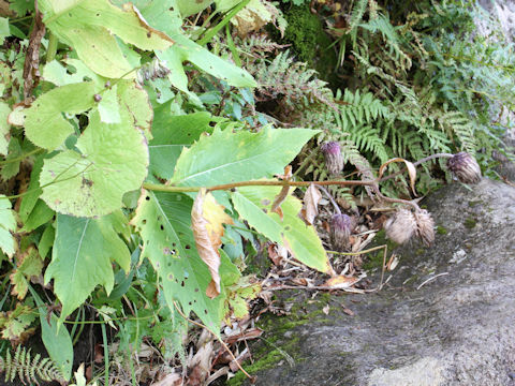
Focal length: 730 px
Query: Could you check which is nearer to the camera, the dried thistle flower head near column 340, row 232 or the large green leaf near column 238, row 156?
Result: The large green leaf.
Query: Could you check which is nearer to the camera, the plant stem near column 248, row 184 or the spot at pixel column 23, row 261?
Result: The plant stem near column 248, row 184.
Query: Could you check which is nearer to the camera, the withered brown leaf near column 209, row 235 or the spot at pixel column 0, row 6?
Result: The withered brown leaf near column 209, row 235.
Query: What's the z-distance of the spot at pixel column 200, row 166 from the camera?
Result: 90.2cm.
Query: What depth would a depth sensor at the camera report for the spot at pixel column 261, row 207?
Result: 93.7cm.
